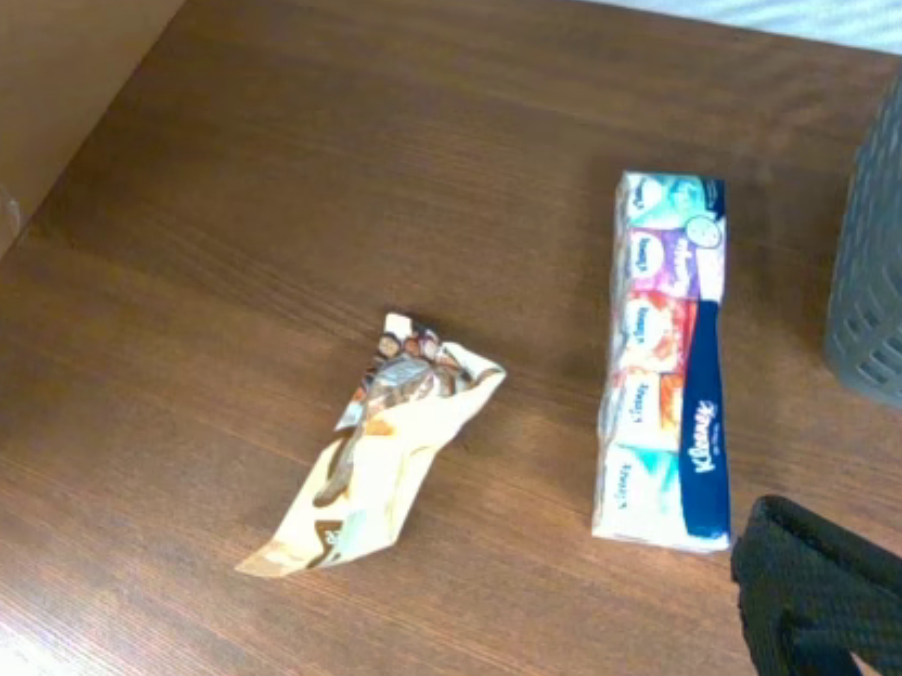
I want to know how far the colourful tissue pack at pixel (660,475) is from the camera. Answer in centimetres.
43.1
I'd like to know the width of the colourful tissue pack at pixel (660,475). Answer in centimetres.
6.7
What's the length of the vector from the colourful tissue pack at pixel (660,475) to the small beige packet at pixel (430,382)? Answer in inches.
6.1
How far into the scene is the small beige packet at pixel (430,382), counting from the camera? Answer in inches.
18.9
